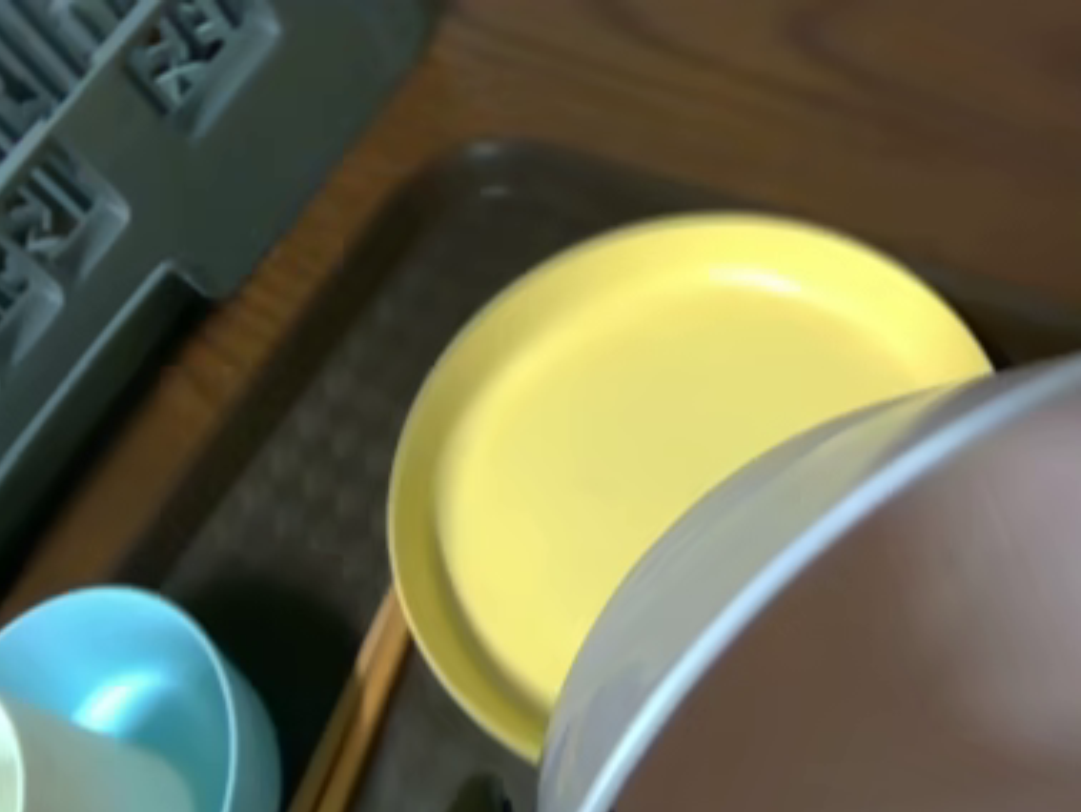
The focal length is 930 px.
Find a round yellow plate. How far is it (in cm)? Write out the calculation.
Location: (702, 333)
Edges: (410, 619), (850, 241)
Span in pixels = √((850 − 410)² + (619 − 241)²) = 580 px
Actual span ≈ 17.9 cm
Distance from the camera = focal length × actual span ÷ span in pixels = 930 × 17.9 ÷ 580 = 28.7 cm
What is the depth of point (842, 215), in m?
0.317
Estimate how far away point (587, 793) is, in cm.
7.5
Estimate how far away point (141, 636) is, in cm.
30.1
